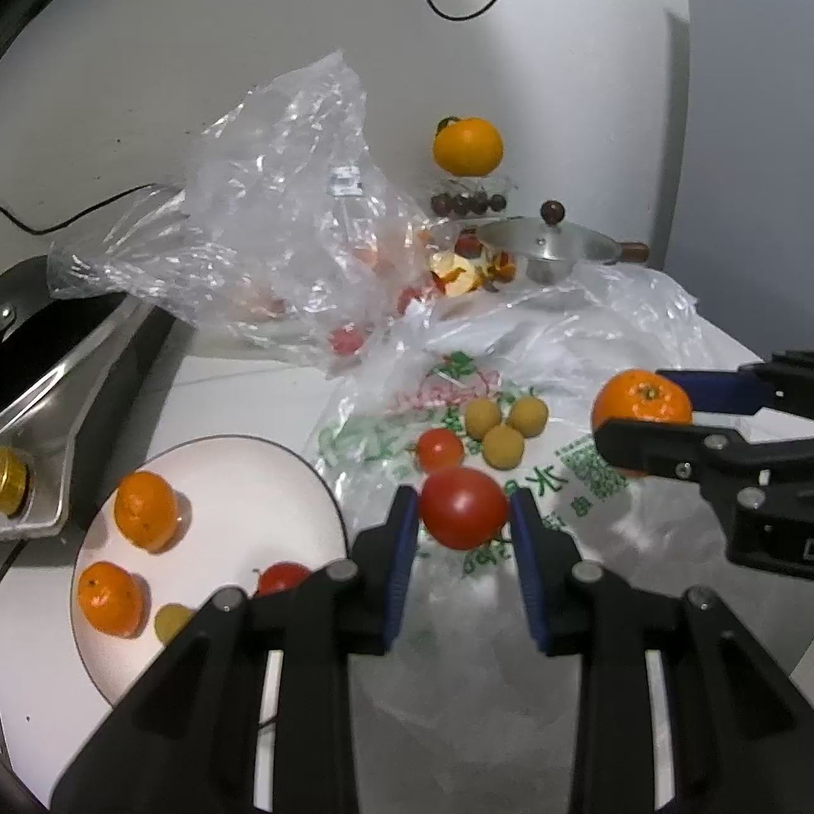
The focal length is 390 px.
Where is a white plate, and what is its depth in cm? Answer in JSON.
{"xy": [255, 509], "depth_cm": 19.2}
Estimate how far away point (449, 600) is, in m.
0.167
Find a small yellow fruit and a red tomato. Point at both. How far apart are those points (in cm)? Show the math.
Small yellow fruit: at (503, 443), depth ≈ 22.3 cm
Red tomato: at (461, 506), depth ≈ 11.3 cm
Gap in the image plane ≈ 2.6 cm
Depth gap = 22.3 − 11.3 = 11.0 cm
Distance = √(gap in the image plane² + depth gap²) = √(2.6² + 11.0²) = 11.3 cm
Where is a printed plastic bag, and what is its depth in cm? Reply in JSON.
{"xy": [287, 242], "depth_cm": 26.5}
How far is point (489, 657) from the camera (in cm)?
14.4
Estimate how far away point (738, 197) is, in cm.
41.1
